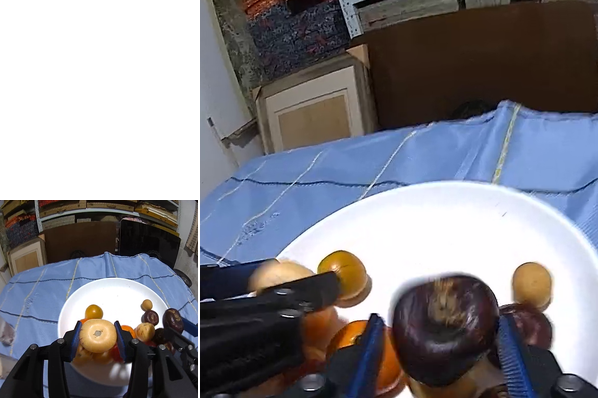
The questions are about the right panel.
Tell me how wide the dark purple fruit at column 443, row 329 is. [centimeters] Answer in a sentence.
The real-world width of the dark purple fruit at column 443, row 329 is close to 4.1 centimeters.
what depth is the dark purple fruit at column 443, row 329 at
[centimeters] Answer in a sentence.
The range from the camera to the dark purple fruit at column 443, row 329 is 11.0 centimeters.
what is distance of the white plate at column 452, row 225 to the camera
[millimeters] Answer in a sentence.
The camera sees the white plate at column 452, row 225 at a depth of 263 millimeters.
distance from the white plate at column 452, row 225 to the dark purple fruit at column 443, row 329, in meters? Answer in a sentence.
The 3D distance between the white plate at column 452, row 225 and the dark purple fruit at column 443, row 329 comes to 0.160 meters.
